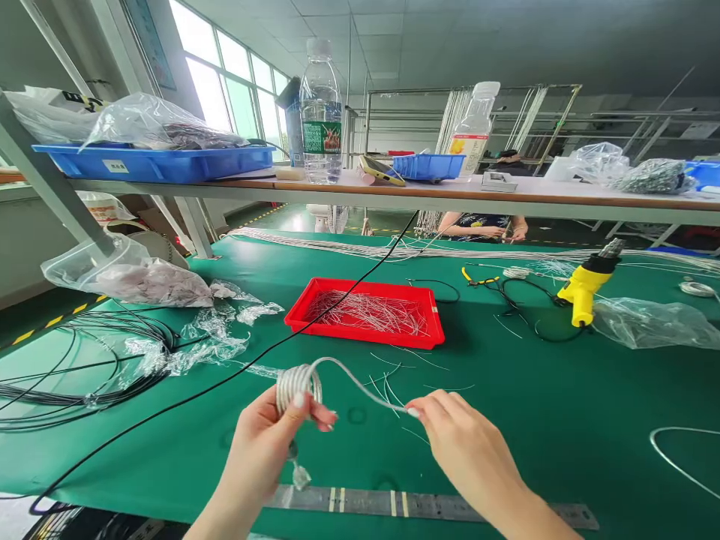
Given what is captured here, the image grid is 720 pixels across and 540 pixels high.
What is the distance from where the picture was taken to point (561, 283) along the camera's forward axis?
930mm

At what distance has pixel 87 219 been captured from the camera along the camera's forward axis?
1.660 feet

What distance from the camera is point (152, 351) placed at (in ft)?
1.690

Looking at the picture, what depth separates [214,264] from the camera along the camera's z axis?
0.949 meters

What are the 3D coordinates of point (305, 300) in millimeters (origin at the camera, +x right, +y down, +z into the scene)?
(-156, 115, 675)

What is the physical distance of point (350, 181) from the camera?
44.0 centimetres

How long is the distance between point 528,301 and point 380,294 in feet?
1.567

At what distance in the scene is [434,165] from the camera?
0.435m

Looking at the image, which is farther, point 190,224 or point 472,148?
point 190,224

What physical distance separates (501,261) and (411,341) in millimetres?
737

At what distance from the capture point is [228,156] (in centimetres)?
44.3

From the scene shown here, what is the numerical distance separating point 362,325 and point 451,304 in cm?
31.8

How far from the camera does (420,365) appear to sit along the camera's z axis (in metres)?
0.541

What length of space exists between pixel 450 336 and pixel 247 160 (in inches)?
28.91

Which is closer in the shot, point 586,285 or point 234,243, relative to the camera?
point 586,285

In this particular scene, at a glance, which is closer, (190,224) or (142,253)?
(142,253)

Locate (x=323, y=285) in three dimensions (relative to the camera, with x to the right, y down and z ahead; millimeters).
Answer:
(-117, 65, 752)

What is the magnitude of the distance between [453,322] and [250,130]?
581.6 cm

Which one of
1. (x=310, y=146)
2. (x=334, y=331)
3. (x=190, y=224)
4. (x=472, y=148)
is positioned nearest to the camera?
(x=310, y=146)

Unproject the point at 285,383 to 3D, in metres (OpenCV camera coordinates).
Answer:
(-0.078, 0.155, 0.248)

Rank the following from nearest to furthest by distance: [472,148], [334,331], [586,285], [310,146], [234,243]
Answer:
[310,146] < [472,148] < [334,331] < [586,285] < [234,243]

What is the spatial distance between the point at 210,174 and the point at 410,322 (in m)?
0.626

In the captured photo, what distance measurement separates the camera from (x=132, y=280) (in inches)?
22.93
